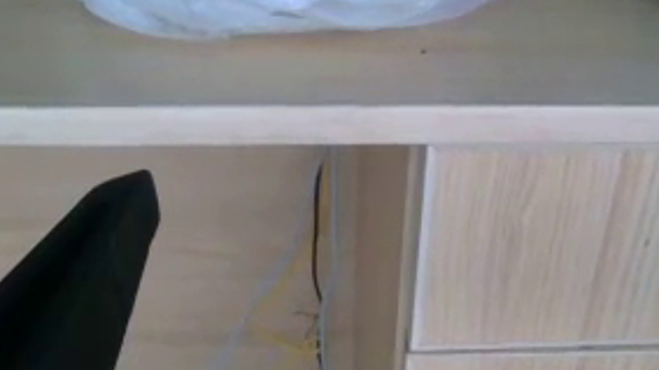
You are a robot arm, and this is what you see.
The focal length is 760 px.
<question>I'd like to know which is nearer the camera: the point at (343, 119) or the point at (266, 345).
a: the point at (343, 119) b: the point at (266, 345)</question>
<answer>a</answer>
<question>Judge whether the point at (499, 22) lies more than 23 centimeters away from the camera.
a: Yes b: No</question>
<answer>a</answer>
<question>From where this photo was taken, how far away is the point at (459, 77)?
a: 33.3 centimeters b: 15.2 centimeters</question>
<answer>a</answer>
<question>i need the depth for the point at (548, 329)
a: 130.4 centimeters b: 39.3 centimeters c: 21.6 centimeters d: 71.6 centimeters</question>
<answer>b</answer>
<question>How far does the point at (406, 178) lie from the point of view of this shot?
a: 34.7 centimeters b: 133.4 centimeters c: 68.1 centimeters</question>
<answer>a</answer>
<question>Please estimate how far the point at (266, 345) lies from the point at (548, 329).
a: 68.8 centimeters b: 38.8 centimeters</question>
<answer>a</answer>
